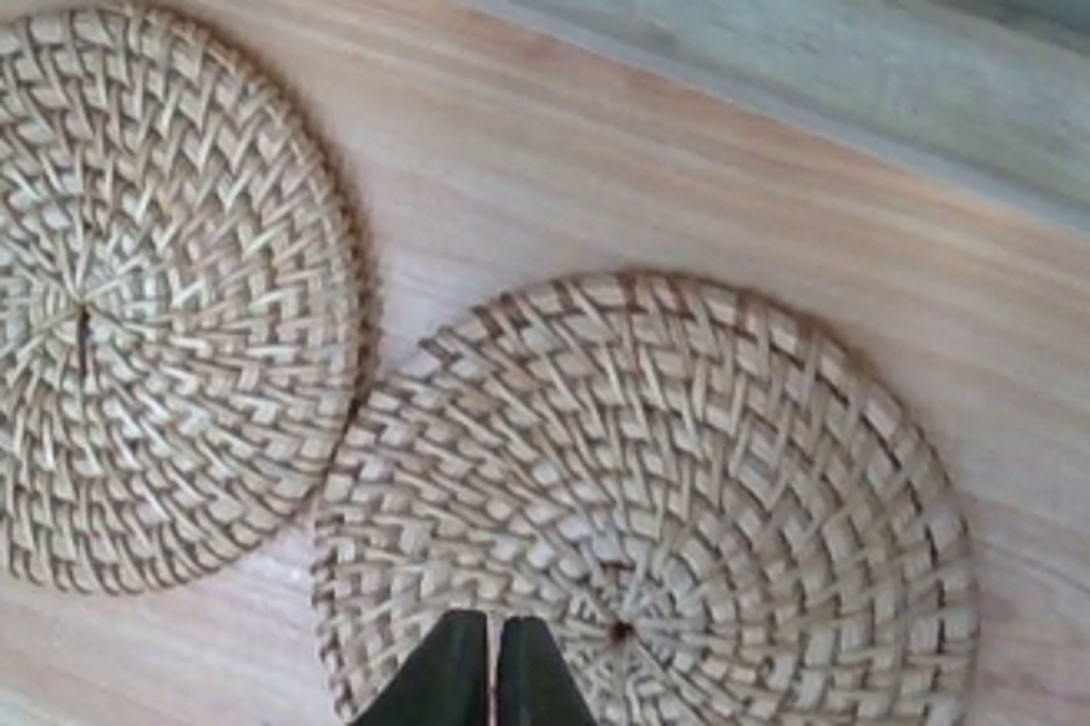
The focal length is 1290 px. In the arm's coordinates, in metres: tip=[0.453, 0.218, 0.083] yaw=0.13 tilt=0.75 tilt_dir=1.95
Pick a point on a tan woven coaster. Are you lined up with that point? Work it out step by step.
Tan woven coaster: pixel (641, 462)
Spot straight below the gripper: (586, 552)
Gap right in the image ≈ 0.009 m
Gap up in the image ≈ 0.015 m
Image right, in the arm's axes = (cos(yaw), sin(yaw)) = (cos(0.13), sin(0.13)) = (0.992, 0.130)
Image up, in the arm's axes = (-sin(yaw), cos(yaw)) = (-0.130, 0.992)
Move = gap right × image right + gap up × image up = 0.009 × (0.992, 0.130) + 0.015 × (-0.130, 0.992) = (0.007, 0.016) m
Goal = tip + move = (0.453, 0.218) + (0.007, 0.016) = (0.460, 0.234) m
Distance to move = √(0.007² + 0.016²) = 0.017 m
Lined up (within 0.02 m)? 0.017 < 0.02, so yes
